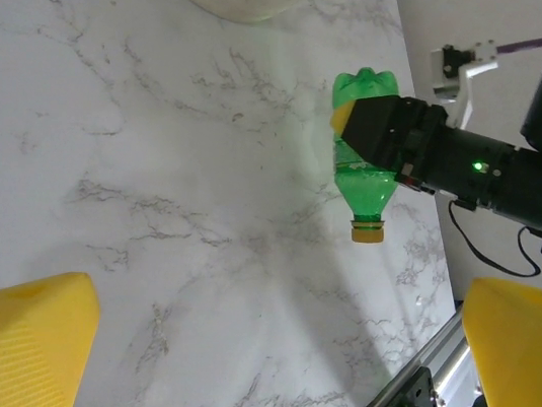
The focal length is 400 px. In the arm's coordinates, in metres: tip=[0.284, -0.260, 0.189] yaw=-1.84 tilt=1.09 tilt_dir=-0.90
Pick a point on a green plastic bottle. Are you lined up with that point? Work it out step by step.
Green plastic bottle: at (366, 186)
Where the gripper would land if it went straight down: (30, 287)
Error right in the image ≈ 0.237 m
Error up in the image ≈ 0.091 m
Image right, in the arm's axes = (cos(yaw), sin(yaw)) = (cos(-1.84), sin(-1.84)) = (-0.266, -0.964)
Image up, in the arm's axes = (-sin(yaw), cos(yaw)) = (0.964, -0.266)
Move = error right * image right + error up * image up = 0.237 * (-0.266, -0.964) + 0.091 * (0.964, -0.266) = (0.025, -0.253) m
Target = tip + move = (0.284, -0.260) + (0.025, -0.253) = (0.309, -0.513) m
Length of the move = sqrt(0.025^2 + (-0.253)^2) = 0.254 m
Lined up (within 0.02 m)? 0.254 >= 0.02, so no
